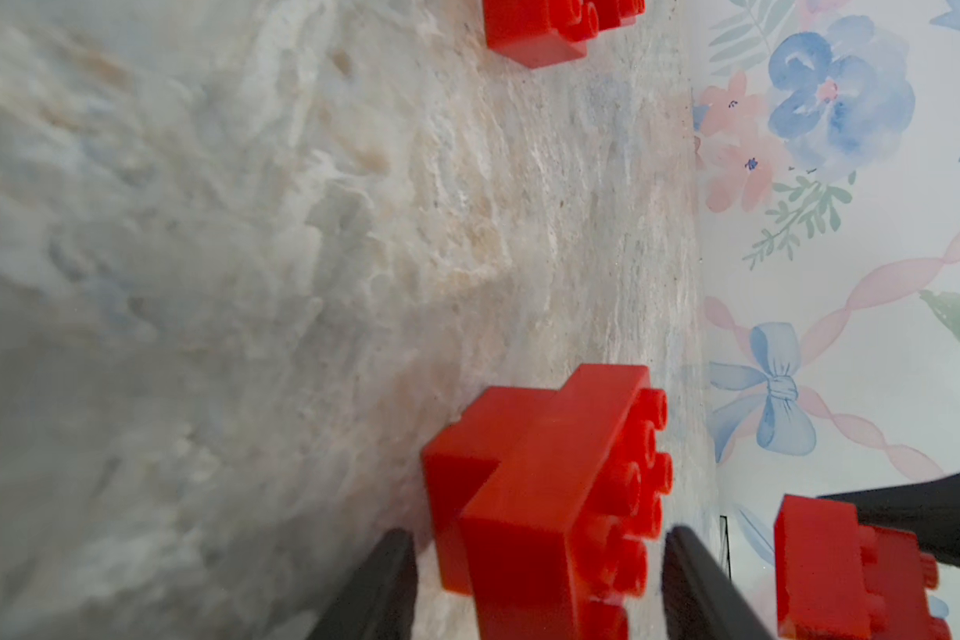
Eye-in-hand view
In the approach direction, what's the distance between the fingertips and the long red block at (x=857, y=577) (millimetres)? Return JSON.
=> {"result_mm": 27}
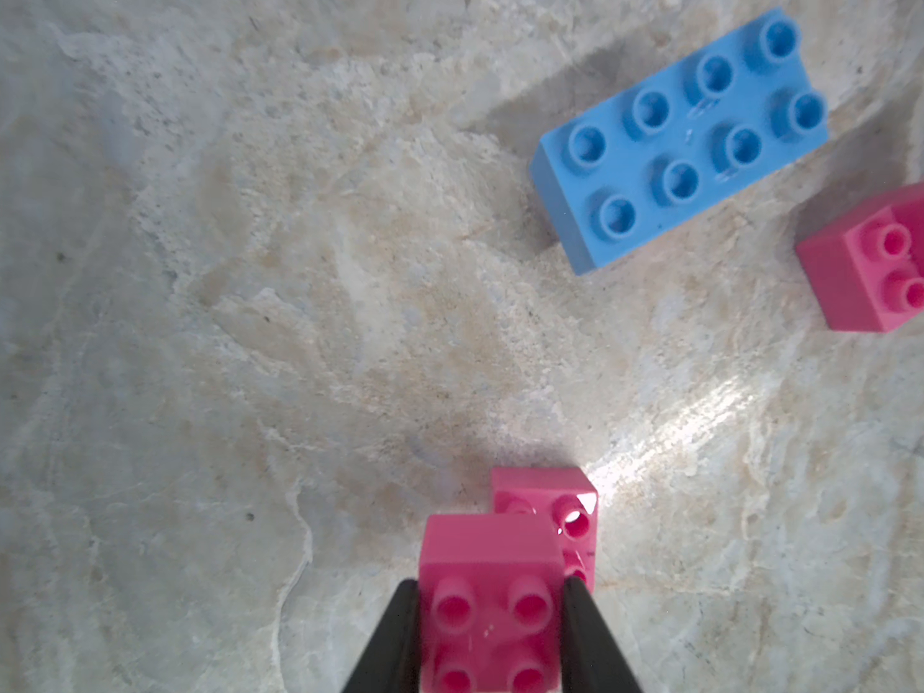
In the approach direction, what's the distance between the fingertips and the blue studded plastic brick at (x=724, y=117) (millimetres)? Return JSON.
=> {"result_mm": 49}
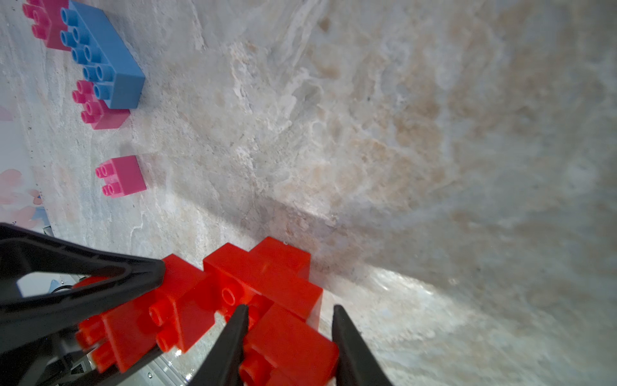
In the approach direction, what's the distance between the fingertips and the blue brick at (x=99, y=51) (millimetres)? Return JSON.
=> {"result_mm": 109}
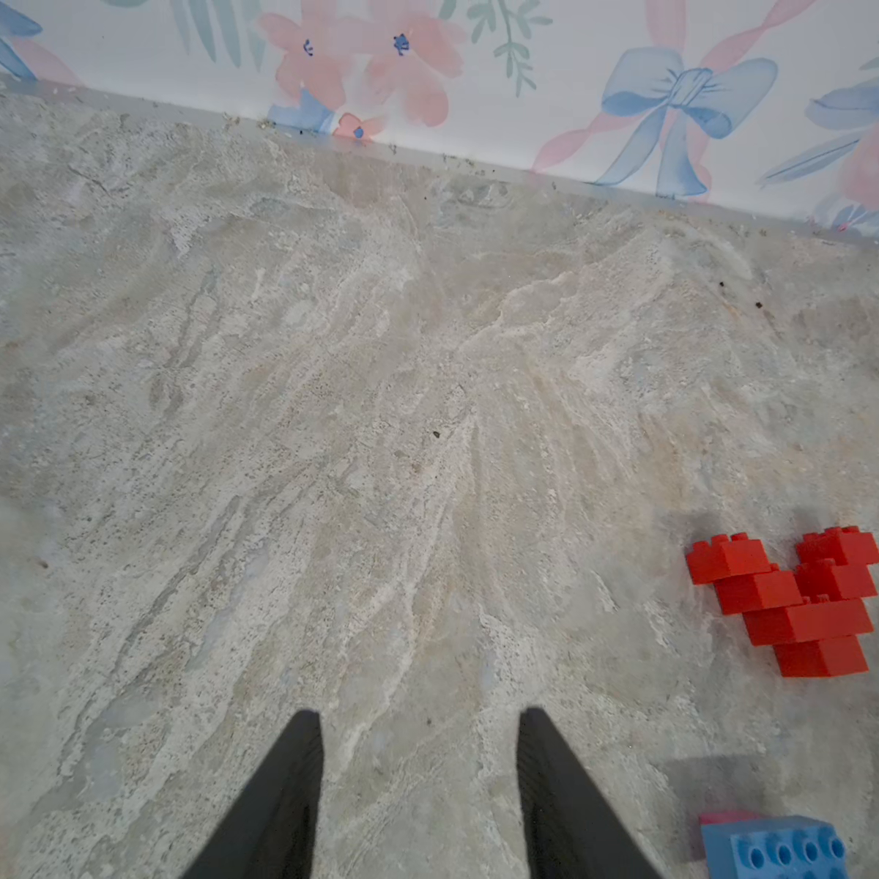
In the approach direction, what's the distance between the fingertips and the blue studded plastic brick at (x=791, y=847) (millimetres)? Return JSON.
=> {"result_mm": 64}
